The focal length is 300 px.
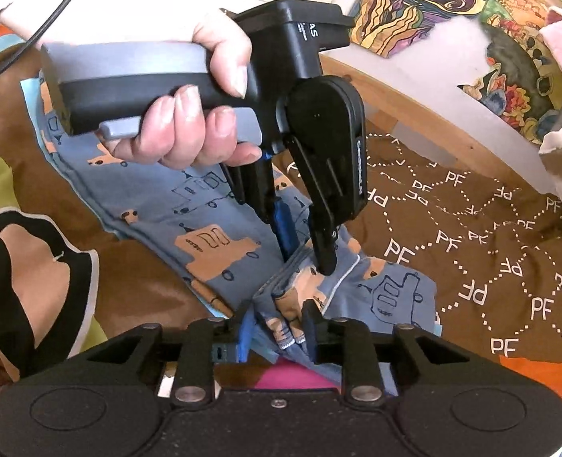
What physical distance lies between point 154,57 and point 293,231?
0.16m

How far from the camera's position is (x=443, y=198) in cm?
42.7

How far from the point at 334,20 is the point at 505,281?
1.016 ft

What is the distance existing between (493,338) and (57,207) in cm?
41.1

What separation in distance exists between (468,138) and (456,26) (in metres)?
0.27

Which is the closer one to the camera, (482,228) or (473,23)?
(482,228)

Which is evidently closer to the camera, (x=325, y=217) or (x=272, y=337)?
(x=272, y=337)

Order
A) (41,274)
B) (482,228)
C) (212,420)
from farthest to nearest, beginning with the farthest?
1. (482,228)
2. (41,274)
3. (212,420)

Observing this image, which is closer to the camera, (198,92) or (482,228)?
(198,92)

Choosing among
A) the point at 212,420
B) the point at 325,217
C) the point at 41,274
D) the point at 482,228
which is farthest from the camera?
the point at 482,228

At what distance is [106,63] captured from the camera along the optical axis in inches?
3.80

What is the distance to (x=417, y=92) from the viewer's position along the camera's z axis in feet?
1.83

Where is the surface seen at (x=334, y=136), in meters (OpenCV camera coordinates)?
(0.030, -0.052, 0.161)

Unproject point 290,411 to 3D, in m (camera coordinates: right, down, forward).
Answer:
(0.002, 0.035, 0.049)

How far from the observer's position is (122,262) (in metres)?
0.17

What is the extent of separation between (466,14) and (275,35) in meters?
0.63

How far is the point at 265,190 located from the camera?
22.9 centimetres

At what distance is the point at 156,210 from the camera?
0.753 feet

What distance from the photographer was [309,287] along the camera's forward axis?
0.665 feet

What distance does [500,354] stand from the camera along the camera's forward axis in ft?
0.70

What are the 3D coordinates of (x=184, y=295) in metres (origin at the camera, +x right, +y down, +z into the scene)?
(-0.059, 0.041, 0.171)

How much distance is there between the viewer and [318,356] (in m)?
0.09

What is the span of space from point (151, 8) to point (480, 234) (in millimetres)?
430
